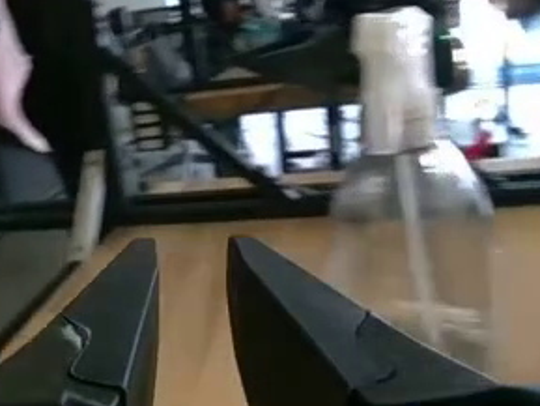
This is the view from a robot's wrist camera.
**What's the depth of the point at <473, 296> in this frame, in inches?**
Estimated at 12 inches.

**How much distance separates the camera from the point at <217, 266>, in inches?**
Approximately 26 inches.

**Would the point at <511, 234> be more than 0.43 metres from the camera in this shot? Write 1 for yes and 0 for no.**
1

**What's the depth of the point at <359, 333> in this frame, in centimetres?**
It's 8 centimetres away.

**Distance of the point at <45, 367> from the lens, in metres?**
Estimated at 0.06 metres.

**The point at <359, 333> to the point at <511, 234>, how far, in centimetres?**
Around 64 centimetres, point to point.

